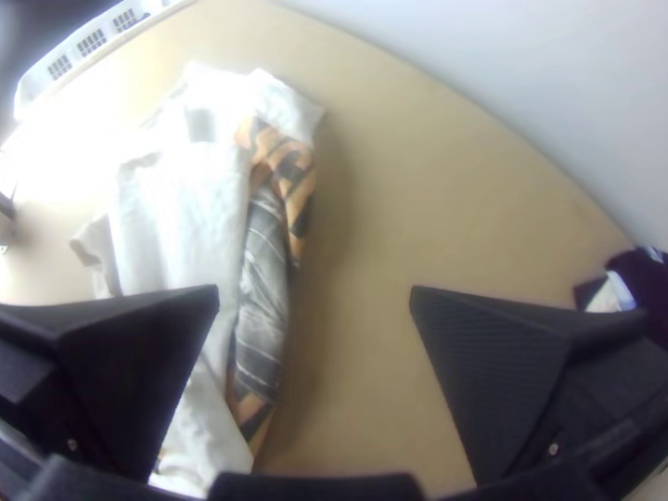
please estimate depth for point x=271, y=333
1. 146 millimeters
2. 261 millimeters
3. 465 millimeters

2. 261 millimeters

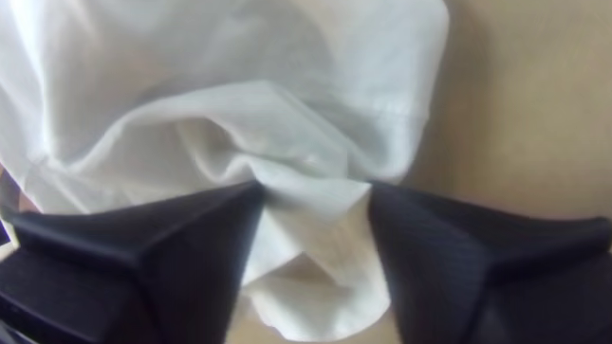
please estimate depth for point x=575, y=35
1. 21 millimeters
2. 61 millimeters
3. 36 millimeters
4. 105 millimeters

4. 105 millimeters

